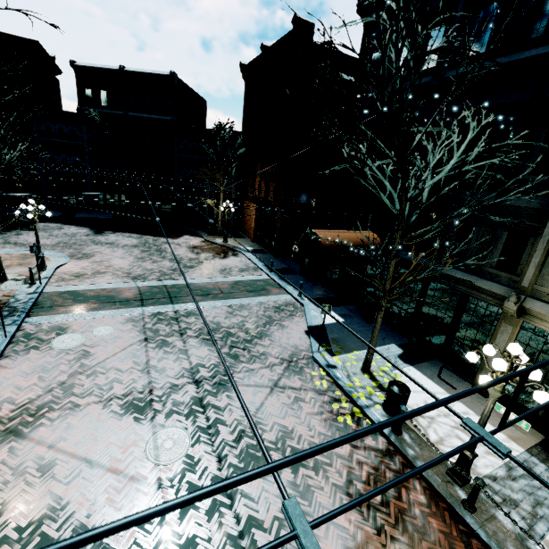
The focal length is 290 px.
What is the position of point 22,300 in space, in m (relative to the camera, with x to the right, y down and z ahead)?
(-10.75, 1.11, 12.18)

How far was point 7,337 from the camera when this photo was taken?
9734 millimetres

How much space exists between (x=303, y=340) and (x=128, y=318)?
7.48m

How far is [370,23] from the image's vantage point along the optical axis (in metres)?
13.6

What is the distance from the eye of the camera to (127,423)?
7.34 m

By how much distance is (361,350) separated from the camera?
11539 mm

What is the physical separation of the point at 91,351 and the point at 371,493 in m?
11.0

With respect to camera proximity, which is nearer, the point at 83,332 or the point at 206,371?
the point at 206,371

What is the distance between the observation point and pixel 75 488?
19.1 feet

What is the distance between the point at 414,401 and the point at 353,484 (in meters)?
3.76

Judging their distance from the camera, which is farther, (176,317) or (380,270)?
(380,270)

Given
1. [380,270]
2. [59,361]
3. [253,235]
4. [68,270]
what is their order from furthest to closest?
[253,235], [68,270], [380,270], [59,361]

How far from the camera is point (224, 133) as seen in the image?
24.5 metres

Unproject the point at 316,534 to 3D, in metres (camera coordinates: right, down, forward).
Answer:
(0.81, 5.01, 5.55)

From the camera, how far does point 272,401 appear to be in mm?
8624

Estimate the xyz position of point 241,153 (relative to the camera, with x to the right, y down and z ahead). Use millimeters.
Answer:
(-3212, -11767, 27590)

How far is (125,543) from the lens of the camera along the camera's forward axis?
16.7ft

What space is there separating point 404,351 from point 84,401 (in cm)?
1133

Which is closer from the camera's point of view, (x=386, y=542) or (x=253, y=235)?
(x=386, y=542)

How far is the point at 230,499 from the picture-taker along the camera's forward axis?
595cm

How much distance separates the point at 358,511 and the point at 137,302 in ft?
38.4

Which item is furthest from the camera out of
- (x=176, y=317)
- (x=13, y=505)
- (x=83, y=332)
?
(x=176, y=317)

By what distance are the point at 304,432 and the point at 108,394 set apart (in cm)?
563
